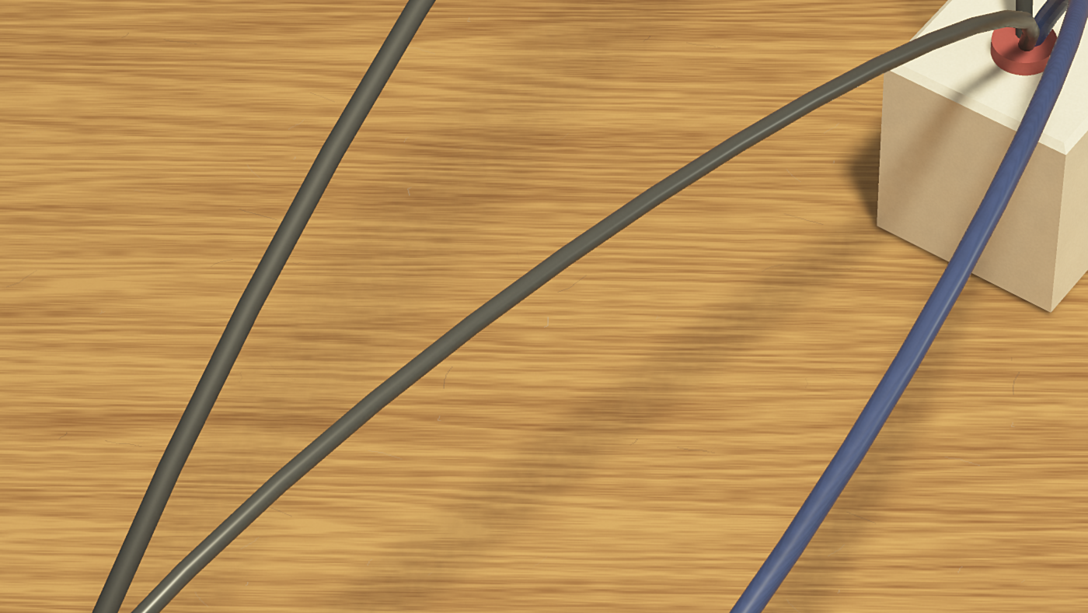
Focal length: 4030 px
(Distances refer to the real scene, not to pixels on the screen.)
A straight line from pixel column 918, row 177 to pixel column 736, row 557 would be 13.0 cm long.
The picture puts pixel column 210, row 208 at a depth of 119.9 cm.
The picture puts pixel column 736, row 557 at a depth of 110.5 cm.
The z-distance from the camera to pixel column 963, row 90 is 112.5 cm.
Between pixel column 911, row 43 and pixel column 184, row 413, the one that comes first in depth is pixel column 184, row 413.
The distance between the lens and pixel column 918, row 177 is 115.7 cm.
